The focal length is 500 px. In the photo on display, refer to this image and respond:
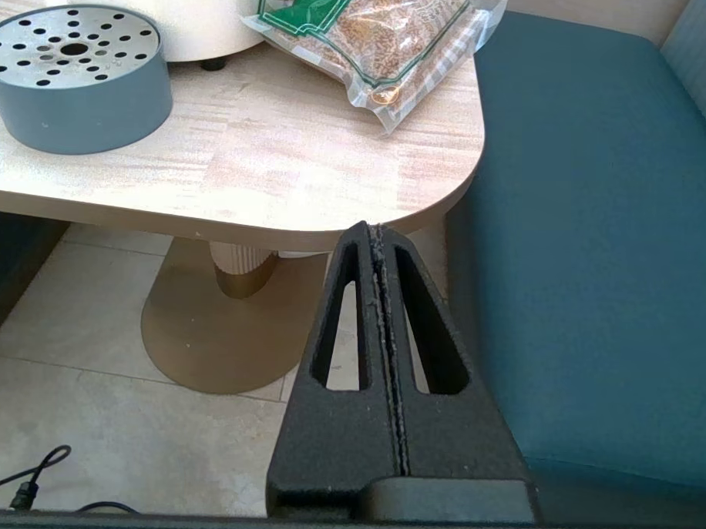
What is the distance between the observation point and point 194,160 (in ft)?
1.077

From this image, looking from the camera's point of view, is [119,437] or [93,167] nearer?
[93,167]

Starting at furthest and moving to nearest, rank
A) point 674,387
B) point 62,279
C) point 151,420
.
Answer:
point 62,279 → point 151,420 → point 674,387

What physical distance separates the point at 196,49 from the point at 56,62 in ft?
0.355

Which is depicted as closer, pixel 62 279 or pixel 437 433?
pixel 437 433

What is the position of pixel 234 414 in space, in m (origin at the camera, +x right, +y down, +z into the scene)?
(-0.222, 0.281, 0.912)

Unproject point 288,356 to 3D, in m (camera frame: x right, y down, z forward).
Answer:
(-0.132, 0.188, 0.995)

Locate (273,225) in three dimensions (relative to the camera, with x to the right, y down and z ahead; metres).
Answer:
(-0.049, -0.023, 0.304)

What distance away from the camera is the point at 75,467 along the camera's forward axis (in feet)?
2.706

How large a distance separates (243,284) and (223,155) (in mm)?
743

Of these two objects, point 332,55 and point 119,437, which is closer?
point 332,55

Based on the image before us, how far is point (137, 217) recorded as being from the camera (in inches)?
11.74

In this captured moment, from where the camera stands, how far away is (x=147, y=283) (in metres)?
1.077

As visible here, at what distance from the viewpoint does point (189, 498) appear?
2.675 ft

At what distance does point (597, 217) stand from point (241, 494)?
29.01 inches

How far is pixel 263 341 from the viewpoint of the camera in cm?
100.9

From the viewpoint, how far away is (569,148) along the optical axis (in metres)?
0.903

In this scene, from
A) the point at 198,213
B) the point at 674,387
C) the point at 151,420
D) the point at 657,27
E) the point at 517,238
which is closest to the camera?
the point at 198,213

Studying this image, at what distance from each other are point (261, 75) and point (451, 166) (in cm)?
17.8

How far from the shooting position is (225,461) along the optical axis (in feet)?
2.810

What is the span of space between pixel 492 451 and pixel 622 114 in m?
1.090

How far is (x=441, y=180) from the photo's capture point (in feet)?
1.108

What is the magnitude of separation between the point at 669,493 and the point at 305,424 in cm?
65.4
